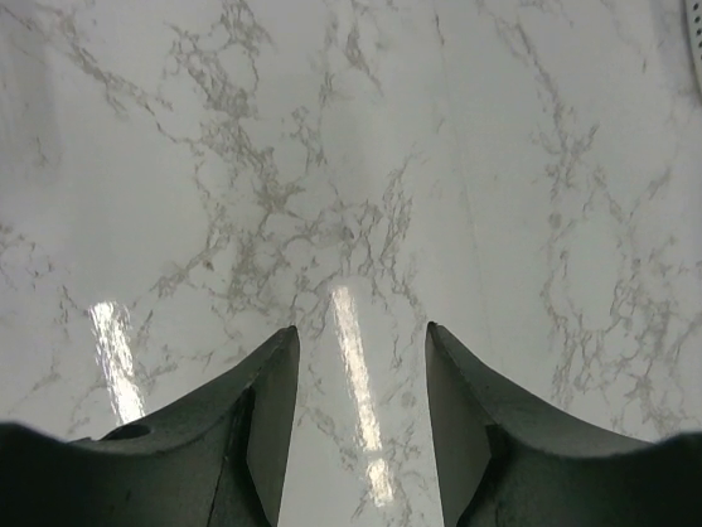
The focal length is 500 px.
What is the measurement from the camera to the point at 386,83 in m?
0.37

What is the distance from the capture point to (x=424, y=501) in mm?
376

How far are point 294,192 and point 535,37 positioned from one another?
0.24 meters

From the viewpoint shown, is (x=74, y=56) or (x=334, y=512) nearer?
(x=74, y=56)

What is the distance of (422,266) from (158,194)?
0.633 feet

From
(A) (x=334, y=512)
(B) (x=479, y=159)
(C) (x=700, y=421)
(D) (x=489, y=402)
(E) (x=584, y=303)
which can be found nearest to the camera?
(D) (x=489, y=402)

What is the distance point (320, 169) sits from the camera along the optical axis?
0.35 meters

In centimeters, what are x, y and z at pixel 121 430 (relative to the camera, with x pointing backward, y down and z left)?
(-7.7, 2.6, 3.6)

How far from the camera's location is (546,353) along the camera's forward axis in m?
0.41

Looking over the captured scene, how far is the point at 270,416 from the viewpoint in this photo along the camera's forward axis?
10.5 centimetres

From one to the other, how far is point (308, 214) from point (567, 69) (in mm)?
260

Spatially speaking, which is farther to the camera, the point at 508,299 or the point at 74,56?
the point at 508,299

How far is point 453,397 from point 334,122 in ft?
0.94

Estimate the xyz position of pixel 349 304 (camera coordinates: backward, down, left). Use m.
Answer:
(-0.360, 0.030, 0.001)

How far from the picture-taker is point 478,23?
0.39 meters

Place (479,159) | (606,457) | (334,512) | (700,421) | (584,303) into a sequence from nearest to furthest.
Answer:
(606,457) < (334,512) < (479,159) < (584,303) < (700,421)

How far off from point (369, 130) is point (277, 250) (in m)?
0.11

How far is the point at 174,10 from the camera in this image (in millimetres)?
326

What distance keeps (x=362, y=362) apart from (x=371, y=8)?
0.26m

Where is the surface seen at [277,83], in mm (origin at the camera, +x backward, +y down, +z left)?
(-345, -124, 50)

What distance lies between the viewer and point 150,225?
0.32 meters

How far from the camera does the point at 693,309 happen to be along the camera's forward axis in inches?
18.10

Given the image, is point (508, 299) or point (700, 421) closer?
point (508, 299)
